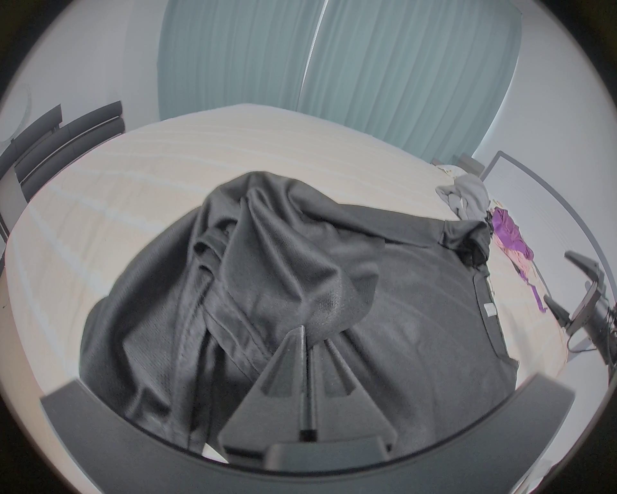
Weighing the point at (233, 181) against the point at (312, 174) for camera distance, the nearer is the point at (233, 181).
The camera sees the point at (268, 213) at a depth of 13.6 cm.
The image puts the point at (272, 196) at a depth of 16.2 cm.
